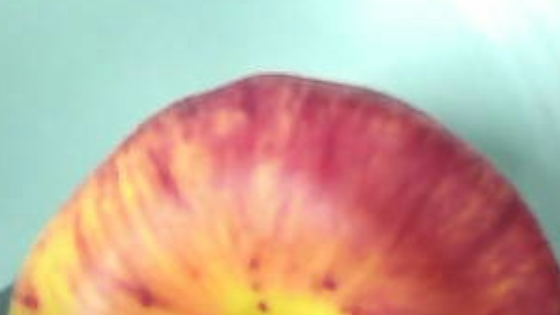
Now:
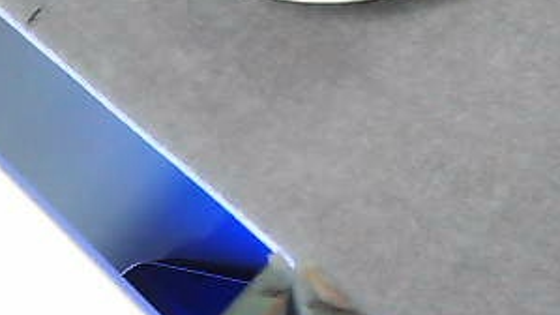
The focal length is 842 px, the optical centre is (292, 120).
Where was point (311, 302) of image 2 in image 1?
on the gripper
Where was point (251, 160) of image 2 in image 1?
out of view
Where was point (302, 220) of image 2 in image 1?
out of view
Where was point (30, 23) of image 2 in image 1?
out of view
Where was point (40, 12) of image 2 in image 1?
out of view
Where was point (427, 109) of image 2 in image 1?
out of view
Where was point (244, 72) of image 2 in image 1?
out of view
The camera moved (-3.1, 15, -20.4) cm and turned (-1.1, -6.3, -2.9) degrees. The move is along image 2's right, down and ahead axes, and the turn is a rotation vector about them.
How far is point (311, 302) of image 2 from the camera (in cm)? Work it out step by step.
Same point in image 1: it moves with the camera, so can't triangulate
Depth by eye: about 11.4 cm
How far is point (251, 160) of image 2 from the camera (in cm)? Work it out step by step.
Same point in image 1: out of view, so can't triangulate
Depth by eye: about 34.3 cm
